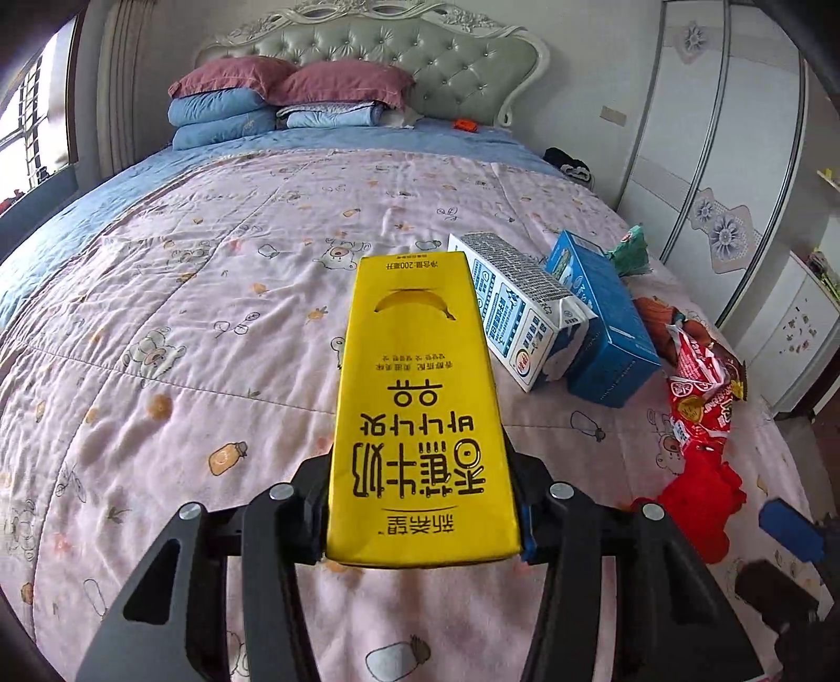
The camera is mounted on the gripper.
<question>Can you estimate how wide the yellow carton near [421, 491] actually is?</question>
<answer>5 cm</answer>
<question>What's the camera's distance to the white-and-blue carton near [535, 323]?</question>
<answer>16 cm</answer>
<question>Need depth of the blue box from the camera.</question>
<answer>16 cm</answer>
